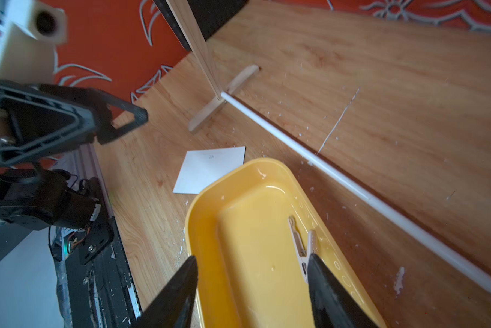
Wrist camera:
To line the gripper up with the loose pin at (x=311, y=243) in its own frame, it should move 2.9 inches right and 4.3 inches down.
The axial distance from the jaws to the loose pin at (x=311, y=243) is 4.2 inches.
